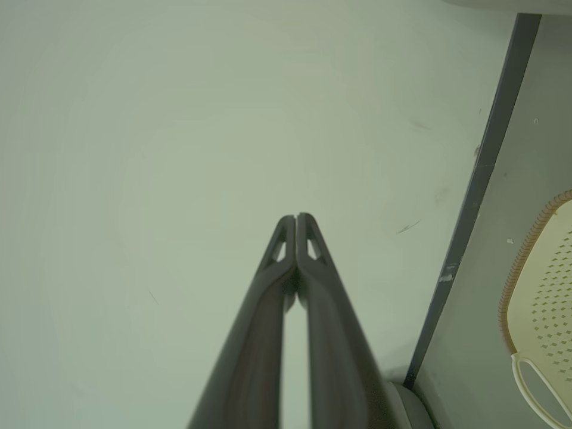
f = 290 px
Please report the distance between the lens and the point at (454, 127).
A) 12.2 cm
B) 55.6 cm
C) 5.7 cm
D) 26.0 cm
B
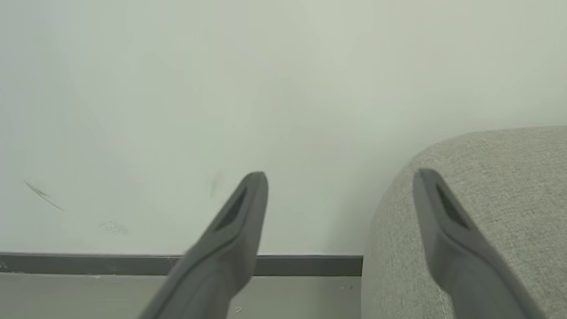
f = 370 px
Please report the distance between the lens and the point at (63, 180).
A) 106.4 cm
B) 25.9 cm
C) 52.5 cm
C
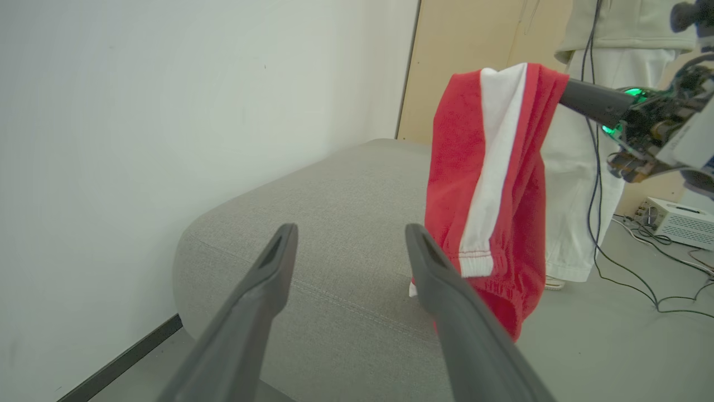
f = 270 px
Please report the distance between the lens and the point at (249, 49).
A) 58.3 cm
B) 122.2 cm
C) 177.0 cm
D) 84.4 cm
A
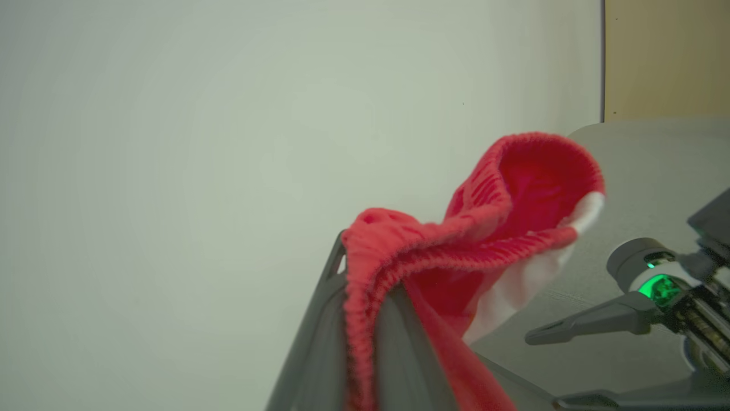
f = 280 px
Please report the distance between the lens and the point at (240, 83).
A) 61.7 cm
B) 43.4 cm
B
